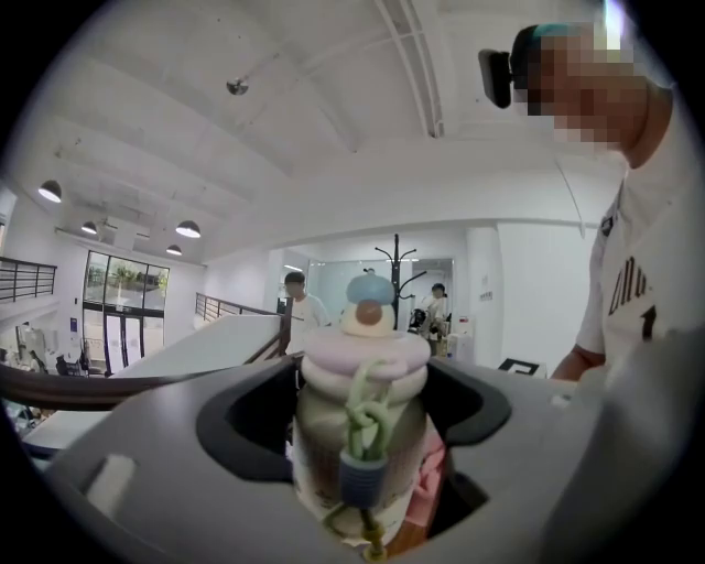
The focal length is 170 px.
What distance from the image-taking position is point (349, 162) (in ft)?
7.404

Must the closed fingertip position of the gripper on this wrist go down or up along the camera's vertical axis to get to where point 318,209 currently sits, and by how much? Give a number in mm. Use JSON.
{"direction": "up", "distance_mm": 1088}

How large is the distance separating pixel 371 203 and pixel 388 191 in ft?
0.827

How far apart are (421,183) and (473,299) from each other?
6.370 ft

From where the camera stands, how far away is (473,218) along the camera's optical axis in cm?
137.3

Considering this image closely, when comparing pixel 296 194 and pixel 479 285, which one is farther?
pixel 296 194

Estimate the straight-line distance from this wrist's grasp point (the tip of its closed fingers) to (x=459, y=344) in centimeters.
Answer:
269.3

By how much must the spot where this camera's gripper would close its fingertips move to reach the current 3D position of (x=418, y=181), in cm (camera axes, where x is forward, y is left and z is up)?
(160.5, -72.7, 120.3)

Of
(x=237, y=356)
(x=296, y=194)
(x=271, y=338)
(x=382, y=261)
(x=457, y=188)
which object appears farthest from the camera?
(x=382, y=261)

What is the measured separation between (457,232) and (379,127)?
8.243ft

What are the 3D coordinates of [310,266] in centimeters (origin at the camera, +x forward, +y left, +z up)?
(439.2, 122.5, 35.2)

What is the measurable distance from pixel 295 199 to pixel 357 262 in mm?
2074

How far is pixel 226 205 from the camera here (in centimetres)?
351.5

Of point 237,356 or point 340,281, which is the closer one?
point 237,356

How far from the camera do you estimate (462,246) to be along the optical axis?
306.2cm

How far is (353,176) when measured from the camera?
2166mm

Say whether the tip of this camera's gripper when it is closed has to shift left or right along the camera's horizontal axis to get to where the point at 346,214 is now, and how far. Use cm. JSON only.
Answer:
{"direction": "left", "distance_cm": 12.4}

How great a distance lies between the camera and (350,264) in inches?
165.21

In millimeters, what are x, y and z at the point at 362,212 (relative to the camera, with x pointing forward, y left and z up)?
(1971, -95, 832)

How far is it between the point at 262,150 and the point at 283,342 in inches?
128.58

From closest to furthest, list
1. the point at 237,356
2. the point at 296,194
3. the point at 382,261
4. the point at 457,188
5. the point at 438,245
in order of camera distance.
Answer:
1. the point at 457,188
2. the point at 237,356
3. the point at 296,194
4. the point at 438,245
5. the point at 382,261

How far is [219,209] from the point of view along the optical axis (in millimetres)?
3669

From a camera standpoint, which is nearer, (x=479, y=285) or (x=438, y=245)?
(x=479, y=285)

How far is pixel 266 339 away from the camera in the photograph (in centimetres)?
216.8

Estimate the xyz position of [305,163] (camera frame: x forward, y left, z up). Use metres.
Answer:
(2.672, 0.929, 2.165)

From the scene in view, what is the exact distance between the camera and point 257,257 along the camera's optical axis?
346.2 cm

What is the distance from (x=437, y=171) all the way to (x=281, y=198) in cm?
274.0
